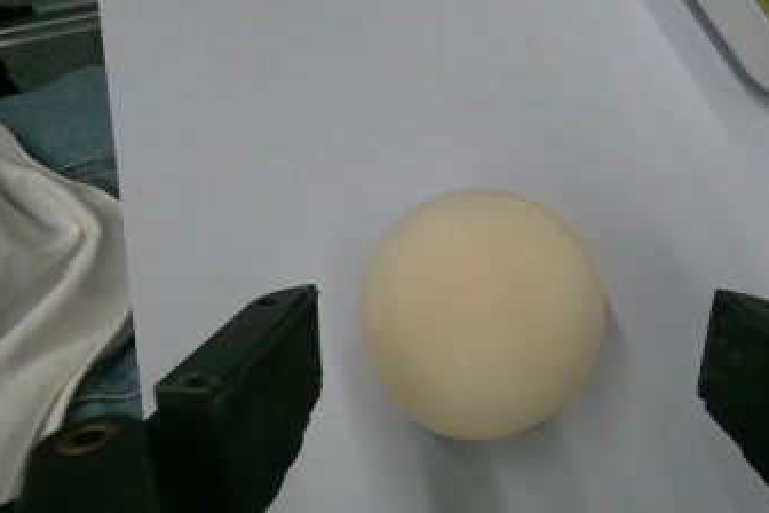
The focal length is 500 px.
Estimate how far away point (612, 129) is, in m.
0.182
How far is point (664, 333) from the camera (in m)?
0.158
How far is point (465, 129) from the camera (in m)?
0.182
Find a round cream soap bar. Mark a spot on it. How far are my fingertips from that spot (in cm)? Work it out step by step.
Where the fingertips would meet: at (500, 312), depth: about 11.2 cm
Round cream soap bar: at (481, 312), depth: about 12.1 cm
Ahead = object depth - fingertip depth = 12.1 - 11.2 = 0.9 cm
Right of the fingertips: about -0.4 cm
Down from the fingertips: about 0.1 cm
Straight-line distance = sqrt(ahead^2 + right^2 + down^2) = sqrt(0.9^2 + (-0.4)^2 + 0.1^2) = 1.0 cm
